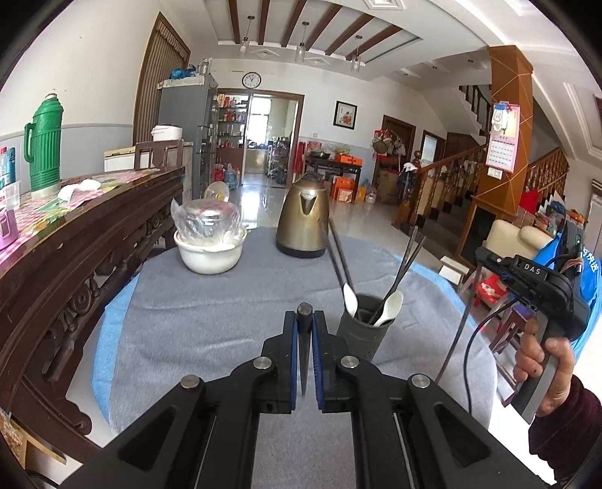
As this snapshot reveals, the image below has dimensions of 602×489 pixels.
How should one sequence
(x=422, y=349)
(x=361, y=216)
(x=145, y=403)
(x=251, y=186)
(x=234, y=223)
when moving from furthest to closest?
(x=251, y=186), (x=361, y=216), (x=234, y=223), (x=422, y=349), (x=145, y=403)

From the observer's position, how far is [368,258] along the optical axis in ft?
2.14

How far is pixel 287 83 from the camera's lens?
316.8 centimetres

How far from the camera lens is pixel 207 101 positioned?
2.04m

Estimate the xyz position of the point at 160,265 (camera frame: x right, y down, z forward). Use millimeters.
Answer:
(-321, 16, 460)

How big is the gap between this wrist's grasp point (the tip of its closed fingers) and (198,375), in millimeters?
222

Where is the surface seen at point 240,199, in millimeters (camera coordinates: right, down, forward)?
(-818, -804, 3039)

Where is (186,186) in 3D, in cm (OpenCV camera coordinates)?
(-109.6, -69.3, 194.6)

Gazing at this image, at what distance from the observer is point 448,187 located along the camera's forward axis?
103.12 inches

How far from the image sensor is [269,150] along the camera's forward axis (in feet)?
12.98

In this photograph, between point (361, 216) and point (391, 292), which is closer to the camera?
point (391, 292)

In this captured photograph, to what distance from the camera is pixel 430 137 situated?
398.6 centimetres

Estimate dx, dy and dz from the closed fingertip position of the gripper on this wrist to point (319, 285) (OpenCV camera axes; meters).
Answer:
(0.041, 0.025, 0.373)

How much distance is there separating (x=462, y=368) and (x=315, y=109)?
168.04 inches

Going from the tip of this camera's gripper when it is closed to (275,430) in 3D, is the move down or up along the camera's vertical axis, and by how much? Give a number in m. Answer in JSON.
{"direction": "down", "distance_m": 0.161}

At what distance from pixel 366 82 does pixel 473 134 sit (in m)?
2.48

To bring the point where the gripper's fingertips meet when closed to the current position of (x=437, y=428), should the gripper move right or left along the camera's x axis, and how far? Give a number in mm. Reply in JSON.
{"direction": "right", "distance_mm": 37}

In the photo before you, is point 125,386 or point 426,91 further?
point 426,91

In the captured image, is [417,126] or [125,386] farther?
[417,126]

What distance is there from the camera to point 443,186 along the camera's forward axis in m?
2.60

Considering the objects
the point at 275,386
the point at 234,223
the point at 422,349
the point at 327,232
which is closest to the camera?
the point at 275,386

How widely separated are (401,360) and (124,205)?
0.61 m

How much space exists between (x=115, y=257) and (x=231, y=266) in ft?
0.86

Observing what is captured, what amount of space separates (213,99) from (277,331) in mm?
3128

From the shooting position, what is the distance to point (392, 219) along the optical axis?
10.808 feet

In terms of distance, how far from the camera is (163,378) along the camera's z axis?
9.28 inches

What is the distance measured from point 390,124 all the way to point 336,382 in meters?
4.93
